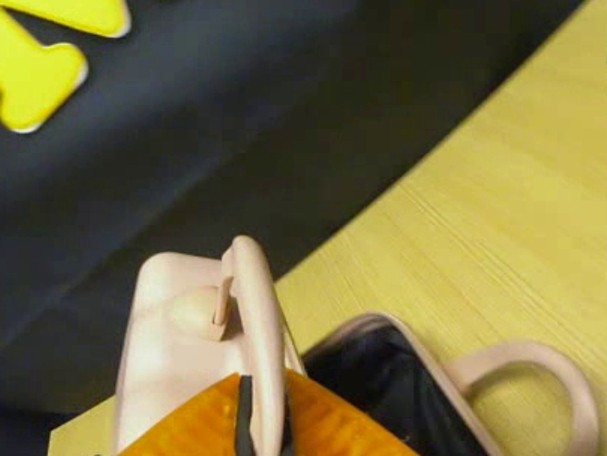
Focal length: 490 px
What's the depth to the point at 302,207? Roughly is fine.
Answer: Around 51 centimetres.
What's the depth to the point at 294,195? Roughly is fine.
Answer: Around 49 centimetres.
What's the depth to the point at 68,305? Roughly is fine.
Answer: Around 49 centimetres.
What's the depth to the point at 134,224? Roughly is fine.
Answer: Around 45 centimetres.
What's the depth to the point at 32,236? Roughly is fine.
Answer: Around 43 centimetres.
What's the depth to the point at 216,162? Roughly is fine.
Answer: Around 44 centimetres.
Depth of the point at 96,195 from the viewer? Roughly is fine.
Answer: Looks like 42 centimetres.
